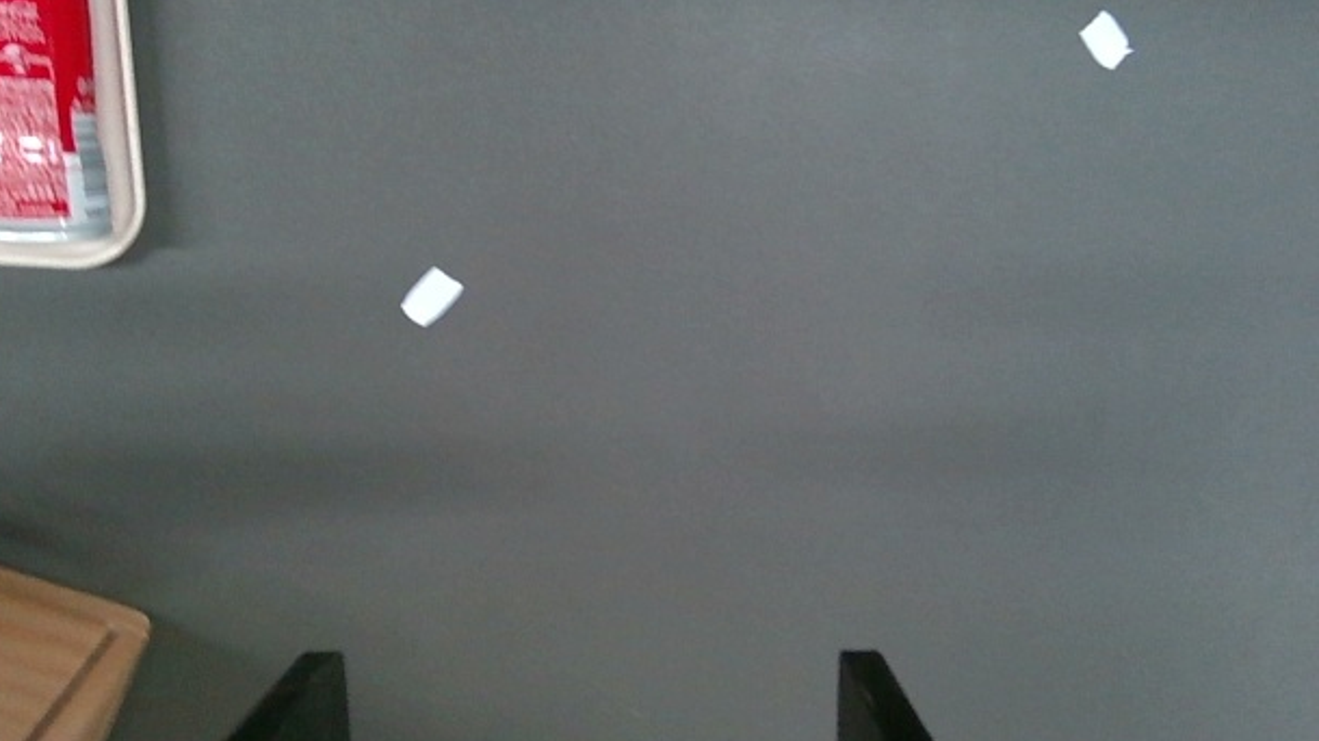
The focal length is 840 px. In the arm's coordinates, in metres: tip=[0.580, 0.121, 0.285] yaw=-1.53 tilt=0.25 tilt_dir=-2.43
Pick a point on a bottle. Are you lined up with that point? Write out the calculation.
Bottle: at (11, 20)
Where the gripper would land: (527, 305)
Error right in the image ≈ -0.196 m
Error up in the image ≈ 0.137 m
Image right, in the arm's axes = (cos(yaw), sin(yaw)) = (cos(-1.53), sin(-1.53)) = (0.041, -0.999)
Image up, in the arm's axes = (-sin(yaw), cos(yaw)) = (0.999, 0.041)
Move = error right * image right + error up * image up = -0.196 * (0.041, -0.999) + 0.137 * (0.999, 0.041) = (0.129, 0.201) m
Goal = tip + move = (0.580, 0.121) + (0.129, 0.201) = (0.709, 0.322) m
Length of the move = sqrt(0.129^2 + 0.201^2) = 0.239 m
Lined up (within 0.02 m)? 0.239 >= 0.02, so no
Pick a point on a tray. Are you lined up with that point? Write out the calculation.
Tray: at (118, 131)
Where the gripper would land: (527, 305)
Error right in the image ≈ -0.179 m
Error up in the image ≈ 0.093 m
Image right, in the arm's axes = (cos(yaw), sin(yaw)) = (cos(-1.53), sin(-1.53)) = (0.041, -0.999)
Image up, in the arm's axes = (-sin(yaw), cos(yaw)) = (0.999, 0.041)
Move = error right * image right + error up * image up = -0.179 * (0.041, -0.999) + 0.093 * (0.999, 0.041) = (0.086, 0.183) m
Goal = tip + move = (0.580, 0.121) + (0.086, 0.183) = (0.666, 0.304) m
Length of the move = sqrt(0.086^2 + 0.183^2) = 0.202 m
Lined up (within 0.02 m)? 0.202 >= 0.02, so no
